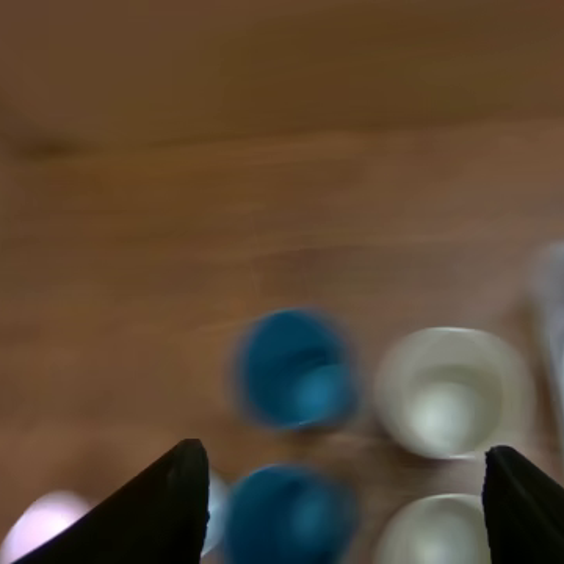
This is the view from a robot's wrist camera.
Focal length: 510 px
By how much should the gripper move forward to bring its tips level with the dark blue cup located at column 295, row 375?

Around 344 mm.

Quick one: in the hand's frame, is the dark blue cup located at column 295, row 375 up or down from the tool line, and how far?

Down 232 mm.

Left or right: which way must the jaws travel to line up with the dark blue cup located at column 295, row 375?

Left.

